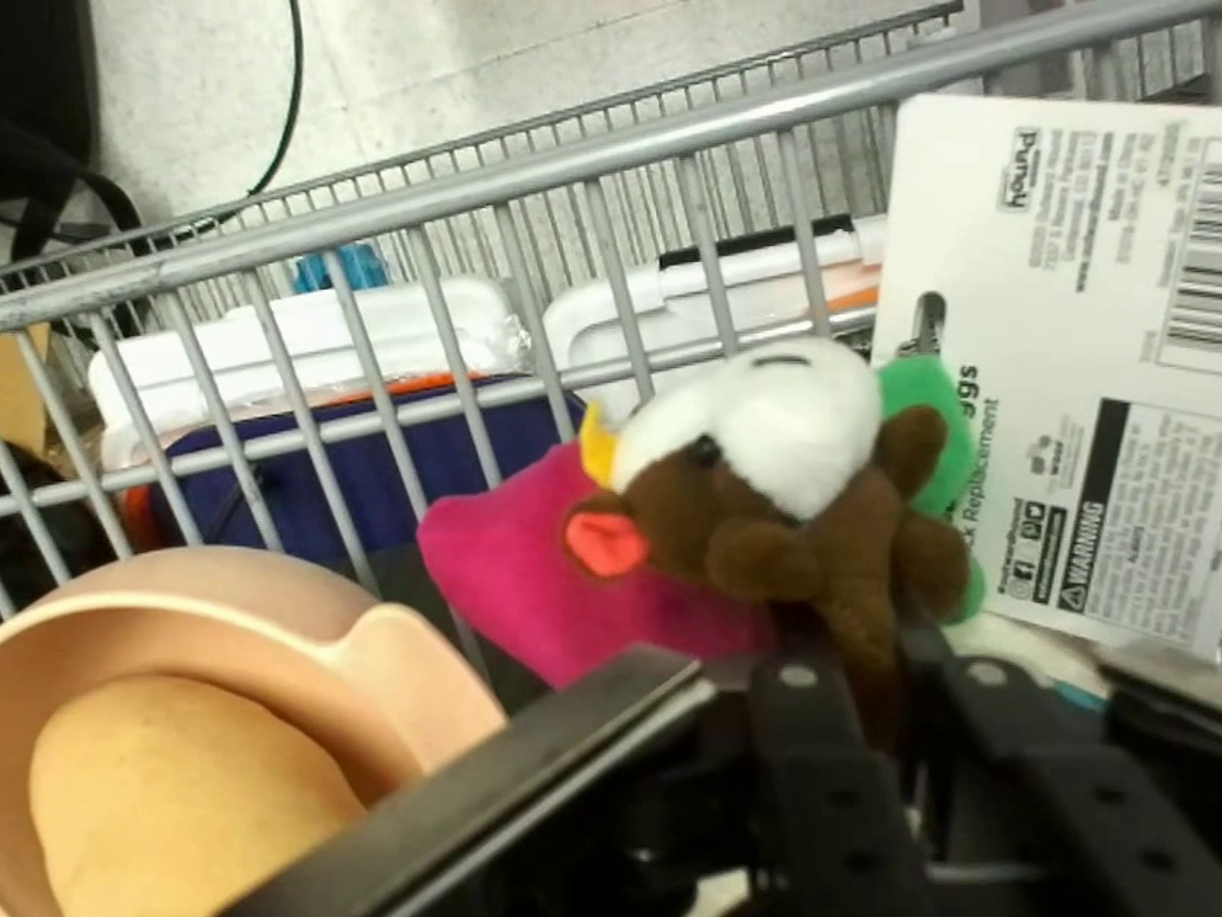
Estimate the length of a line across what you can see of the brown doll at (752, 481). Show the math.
Actual size: about 6.0 cm
Opposite edges: (637, 412), (959, 605)
Apparent size = sqrt((959 - 637)^2 + (605 - 412)^2) = 375 px
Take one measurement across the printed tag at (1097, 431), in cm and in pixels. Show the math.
Actual size: about 9.9 cm
Opposite edges: (1075, 634), (1133, 106)
Apparent size = sqrt((1133 - 1075)^2 + (634 - 106)^2) = 531 px
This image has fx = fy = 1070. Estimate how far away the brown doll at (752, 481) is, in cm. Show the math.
Distance from the camera = focal length * actual size / apparent size = 1070 * 6.0 / 375 = 17.1 cm
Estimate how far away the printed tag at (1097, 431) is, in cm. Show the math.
Distance from the camera = focal length * actual size / apparent size = 1070 * 9.9 / 531 = 19.9 cm
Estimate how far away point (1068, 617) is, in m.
0.217
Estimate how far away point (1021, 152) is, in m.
0.195
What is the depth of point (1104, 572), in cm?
20.9
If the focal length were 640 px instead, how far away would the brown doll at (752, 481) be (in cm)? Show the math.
Distance from the camera = focal length * actual size / apparent size = 640 * 6.0 / 375 = 10.2 cm
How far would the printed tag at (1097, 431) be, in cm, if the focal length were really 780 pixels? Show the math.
Distance from the camera = focal length * actual size / apparent size = 780 * 9.9 / 531 = 14.5 cm
